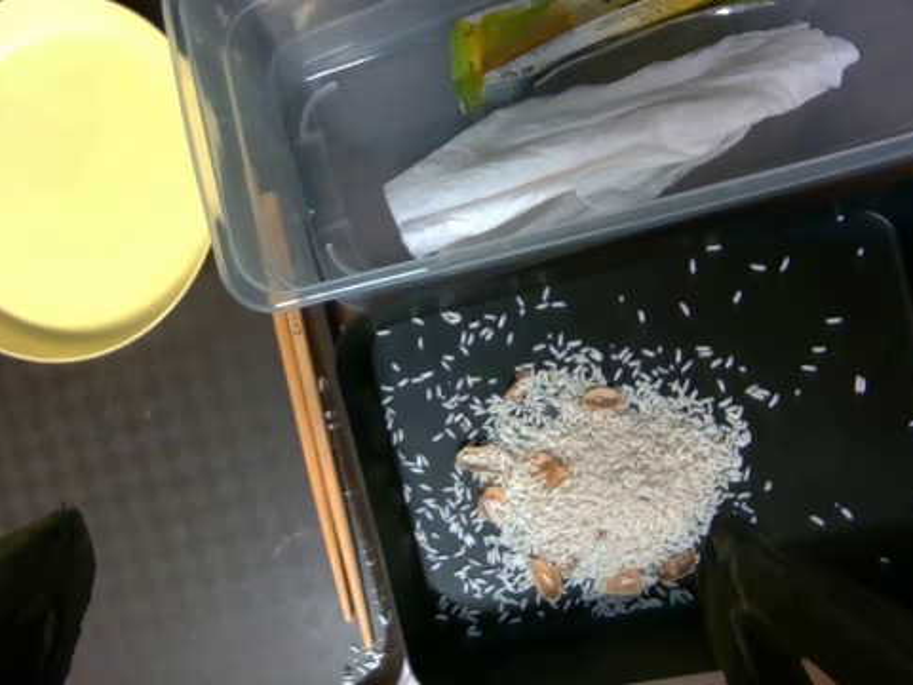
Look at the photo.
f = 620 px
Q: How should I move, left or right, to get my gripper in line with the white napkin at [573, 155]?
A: Right
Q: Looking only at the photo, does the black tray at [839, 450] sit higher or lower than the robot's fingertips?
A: Higher
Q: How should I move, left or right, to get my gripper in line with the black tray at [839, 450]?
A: Right
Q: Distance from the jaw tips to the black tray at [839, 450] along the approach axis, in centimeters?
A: About 16.7 cm
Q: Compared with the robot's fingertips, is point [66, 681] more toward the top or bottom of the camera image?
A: Bottom
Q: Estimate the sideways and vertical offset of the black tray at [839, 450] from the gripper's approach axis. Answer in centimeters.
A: Right by 20.9 cm, down by 9.3 cm
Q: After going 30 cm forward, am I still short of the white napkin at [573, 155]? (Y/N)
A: N
